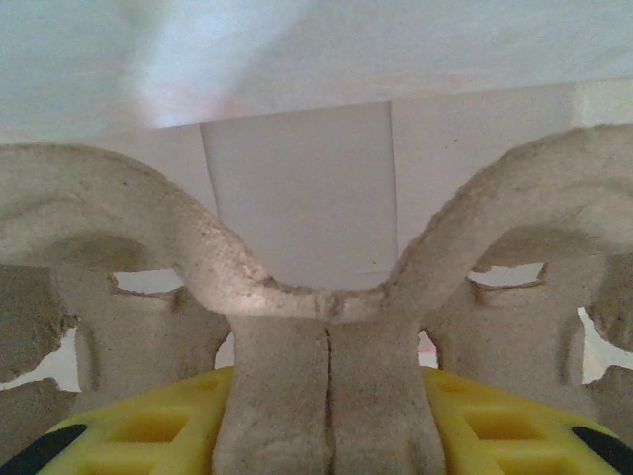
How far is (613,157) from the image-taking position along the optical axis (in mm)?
62

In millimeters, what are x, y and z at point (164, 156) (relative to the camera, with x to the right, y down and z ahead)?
(-59, -31, 147)

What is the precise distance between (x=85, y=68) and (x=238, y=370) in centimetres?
13.1

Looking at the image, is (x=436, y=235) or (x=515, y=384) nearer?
(x=436, y=235)

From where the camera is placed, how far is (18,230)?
0.222ft

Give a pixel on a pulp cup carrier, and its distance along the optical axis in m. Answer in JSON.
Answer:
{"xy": [326, 297], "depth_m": 0.063}

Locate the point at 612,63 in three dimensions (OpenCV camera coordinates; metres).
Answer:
(0.105, -0.063, 0.139)

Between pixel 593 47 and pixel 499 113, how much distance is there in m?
0.038

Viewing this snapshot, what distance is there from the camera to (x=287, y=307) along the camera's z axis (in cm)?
6.2

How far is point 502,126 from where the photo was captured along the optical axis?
145 millimetres

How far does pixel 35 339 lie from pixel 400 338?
85 millimetres

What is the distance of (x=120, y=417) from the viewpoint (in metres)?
0.065

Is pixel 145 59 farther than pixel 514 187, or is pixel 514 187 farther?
pixel 145 59

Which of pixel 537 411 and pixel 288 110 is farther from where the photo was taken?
pixel 288 110

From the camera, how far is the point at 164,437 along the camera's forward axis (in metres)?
0.068

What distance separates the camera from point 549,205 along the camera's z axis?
65mm

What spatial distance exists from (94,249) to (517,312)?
0.096 metres

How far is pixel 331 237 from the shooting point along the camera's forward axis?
15.7 centimetres
